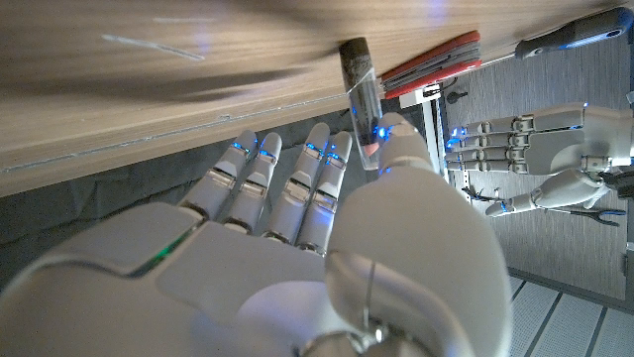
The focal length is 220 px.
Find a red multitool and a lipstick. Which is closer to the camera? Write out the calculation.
Red multitool: at (435, 60), depth: about 22.4 cm
Lipstick: at (361, 89), depth: about 14.1 cm
Compare the depths: 14.1 < 22.4
Closer: lipstick
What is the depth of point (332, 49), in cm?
14.1
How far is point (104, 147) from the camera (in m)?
0.226
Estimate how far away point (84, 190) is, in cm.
47.4
